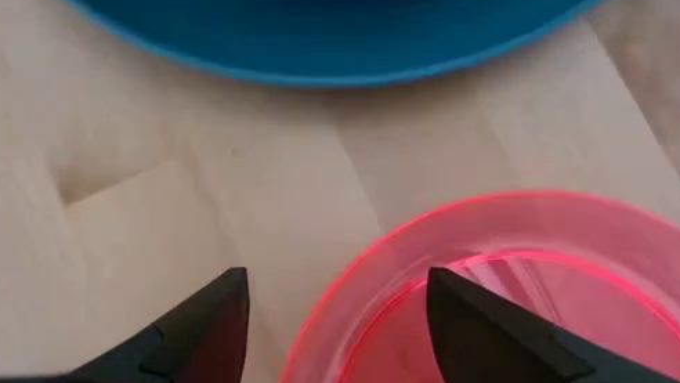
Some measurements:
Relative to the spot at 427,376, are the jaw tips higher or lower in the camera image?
In the camera image, the jaw tips appear higher than the spot at 427,376.
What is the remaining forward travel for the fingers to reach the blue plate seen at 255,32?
61 millimeters from the fingertips.
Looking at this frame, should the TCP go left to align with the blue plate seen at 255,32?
Yes.
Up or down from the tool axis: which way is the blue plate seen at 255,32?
Move the gripper up.
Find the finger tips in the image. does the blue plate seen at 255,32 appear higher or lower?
The blue plate seen at 255,32 is higher in the image.
